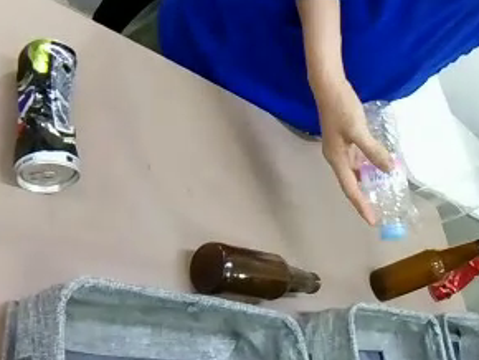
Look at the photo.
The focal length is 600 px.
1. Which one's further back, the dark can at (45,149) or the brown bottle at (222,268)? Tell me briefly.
It would be the brown bottle.
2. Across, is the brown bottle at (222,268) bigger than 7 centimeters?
no
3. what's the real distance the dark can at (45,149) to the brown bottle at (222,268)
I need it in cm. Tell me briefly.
Straight line: 21.3 centimeters.
